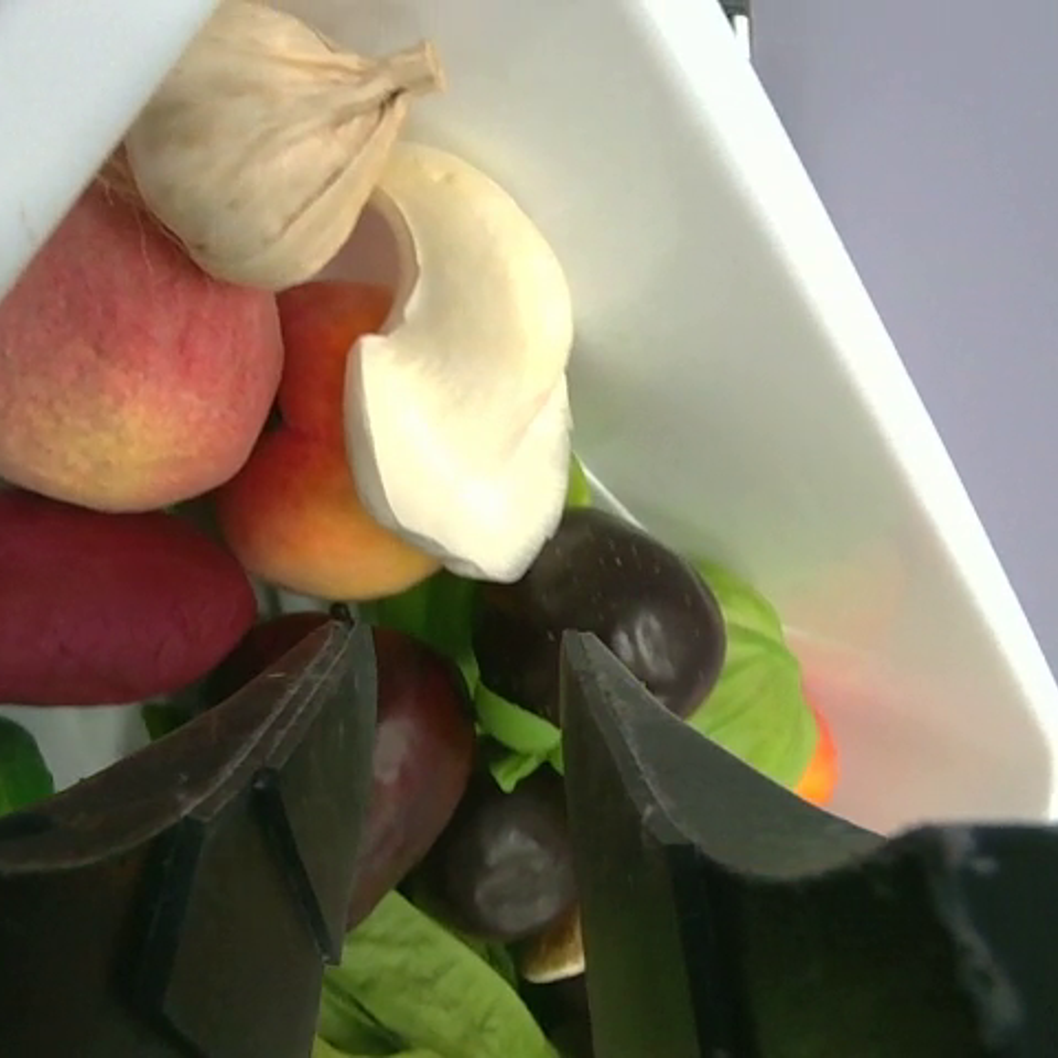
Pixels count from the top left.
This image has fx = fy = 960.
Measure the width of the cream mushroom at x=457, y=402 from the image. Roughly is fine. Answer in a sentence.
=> The breadth of the cream mushroom at x=457, y=402 is about 5 centimeters.
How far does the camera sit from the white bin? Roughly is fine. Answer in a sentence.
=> The camera's distance to the white bin comes out to 19 centimeters.
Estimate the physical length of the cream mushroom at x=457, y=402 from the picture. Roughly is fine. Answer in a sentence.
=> From one end to the other, the cream mushroom at x=457, y=402 is roughly 8 centimeters.
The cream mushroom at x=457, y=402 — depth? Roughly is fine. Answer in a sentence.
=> Judging by eye, the cream mushroom at x=457, y=402 is 20 centimeters from the camera.
